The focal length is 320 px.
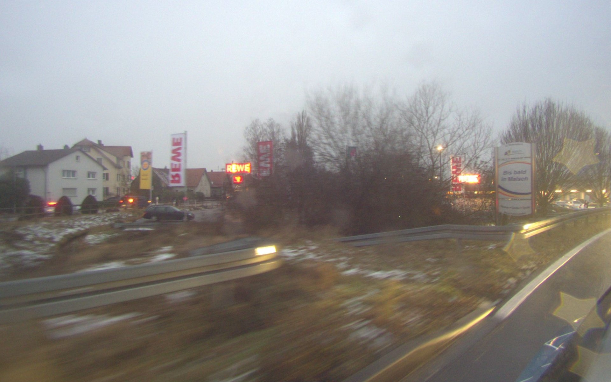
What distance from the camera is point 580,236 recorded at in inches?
394

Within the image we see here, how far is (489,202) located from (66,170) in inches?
2326

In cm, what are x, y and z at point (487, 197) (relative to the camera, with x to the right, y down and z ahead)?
(725, 39, 1230)

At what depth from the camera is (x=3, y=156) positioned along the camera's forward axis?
139 ft

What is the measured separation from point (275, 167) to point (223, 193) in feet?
11.5

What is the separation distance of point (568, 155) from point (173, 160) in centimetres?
2719

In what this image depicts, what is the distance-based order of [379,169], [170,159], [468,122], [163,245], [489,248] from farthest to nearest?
[170,159]
[468,122]
[379,169]
[163,245]
[489,248]

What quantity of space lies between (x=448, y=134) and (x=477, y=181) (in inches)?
124

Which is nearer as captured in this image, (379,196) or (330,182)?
(330,182)

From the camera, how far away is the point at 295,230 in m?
10.8

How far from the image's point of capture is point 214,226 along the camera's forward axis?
11.4m

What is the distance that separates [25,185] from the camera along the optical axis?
39779mm

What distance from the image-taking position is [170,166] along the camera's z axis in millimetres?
24875

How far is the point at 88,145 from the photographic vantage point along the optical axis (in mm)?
64469

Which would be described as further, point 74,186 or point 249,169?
point 74,186

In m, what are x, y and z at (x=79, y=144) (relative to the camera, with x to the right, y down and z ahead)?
(-44.84, -8.44, 63.92)

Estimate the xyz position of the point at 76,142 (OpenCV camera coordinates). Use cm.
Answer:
(-4545, -874, 6392)

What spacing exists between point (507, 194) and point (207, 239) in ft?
33.5

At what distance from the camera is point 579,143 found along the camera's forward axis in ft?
60.4

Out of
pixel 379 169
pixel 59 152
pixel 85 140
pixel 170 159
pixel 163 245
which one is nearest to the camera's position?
pixel 163 245

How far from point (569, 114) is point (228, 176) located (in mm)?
21098

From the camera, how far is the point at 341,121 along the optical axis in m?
12.4

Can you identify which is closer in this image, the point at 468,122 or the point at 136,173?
the point at 468,122
